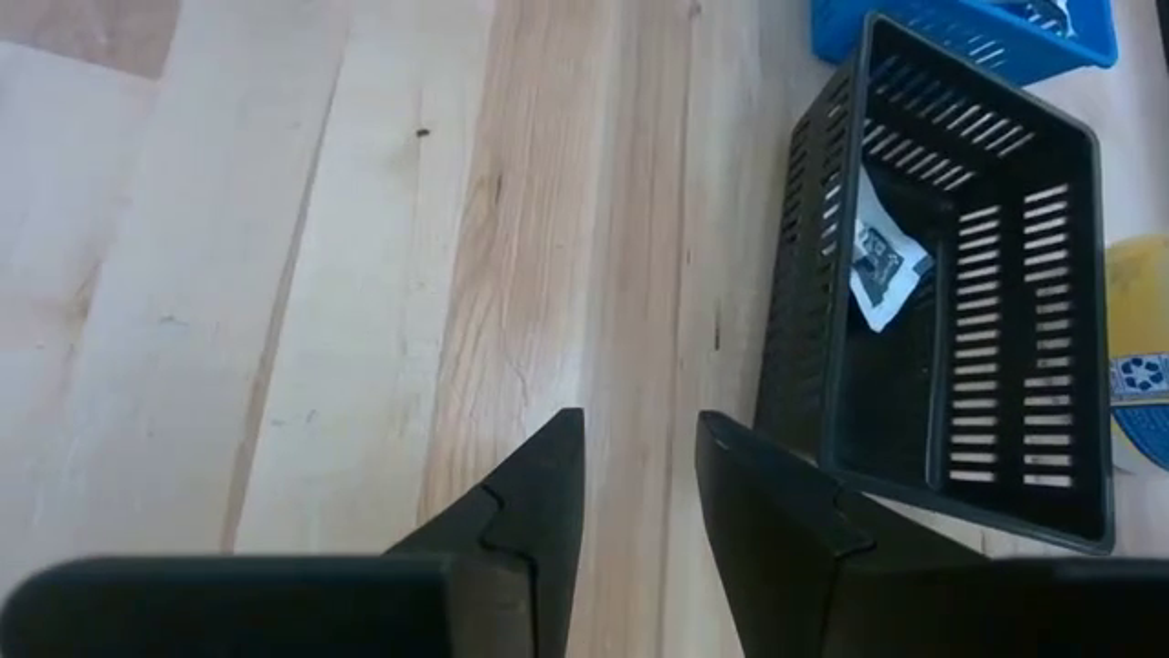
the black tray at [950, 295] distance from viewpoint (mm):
245
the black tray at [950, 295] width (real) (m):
0.110
